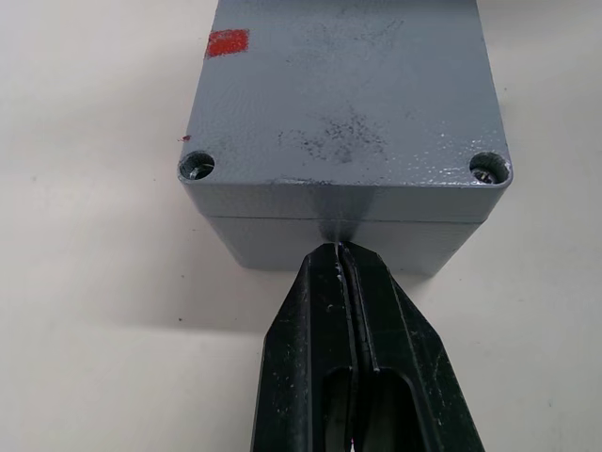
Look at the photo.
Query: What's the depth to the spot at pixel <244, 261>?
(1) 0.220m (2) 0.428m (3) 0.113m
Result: 3
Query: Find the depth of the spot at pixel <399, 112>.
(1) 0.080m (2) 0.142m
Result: 1
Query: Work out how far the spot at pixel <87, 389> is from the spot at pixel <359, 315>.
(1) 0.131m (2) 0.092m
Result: 2
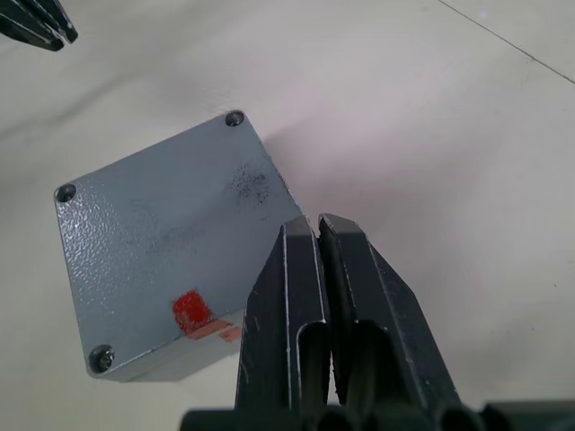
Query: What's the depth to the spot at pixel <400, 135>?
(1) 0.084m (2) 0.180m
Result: 2
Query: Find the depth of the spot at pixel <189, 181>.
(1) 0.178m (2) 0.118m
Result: 2
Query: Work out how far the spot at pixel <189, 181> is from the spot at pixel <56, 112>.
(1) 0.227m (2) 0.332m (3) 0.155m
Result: 3
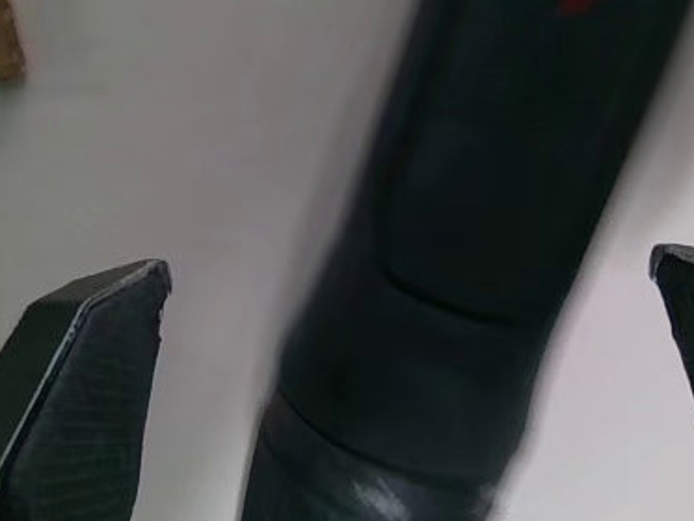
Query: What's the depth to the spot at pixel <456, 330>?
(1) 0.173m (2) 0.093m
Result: 2
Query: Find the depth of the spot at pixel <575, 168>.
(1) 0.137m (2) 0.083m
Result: 2
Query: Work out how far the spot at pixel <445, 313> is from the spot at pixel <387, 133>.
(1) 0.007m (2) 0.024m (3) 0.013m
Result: 2
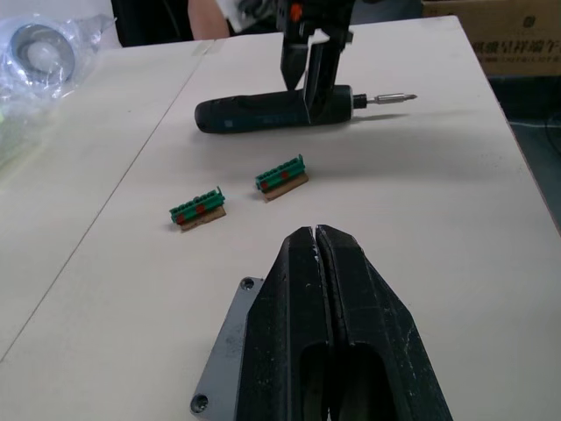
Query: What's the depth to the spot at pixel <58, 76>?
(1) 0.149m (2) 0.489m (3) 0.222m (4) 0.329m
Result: 2
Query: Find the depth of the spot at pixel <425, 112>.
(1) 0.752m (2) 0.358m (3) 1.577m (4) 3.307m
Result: 2
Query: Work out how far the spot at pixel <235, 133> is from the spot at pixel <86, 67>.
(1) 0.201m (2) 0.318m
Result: 2
